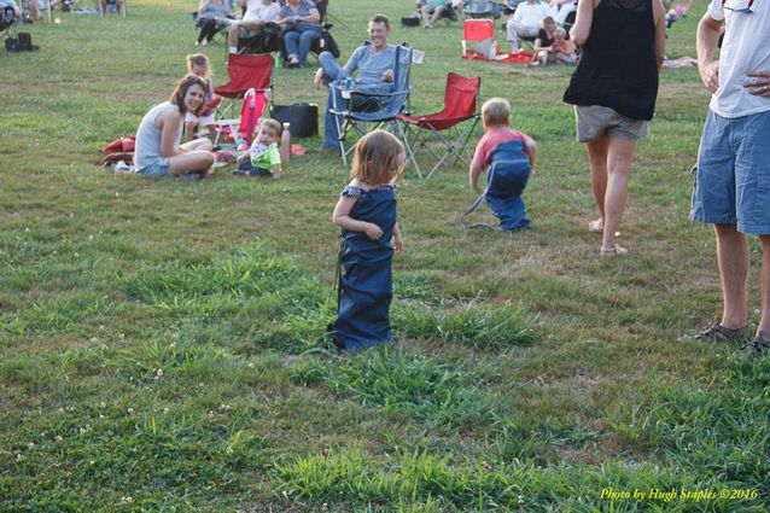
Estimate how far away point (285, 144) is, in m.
9.195
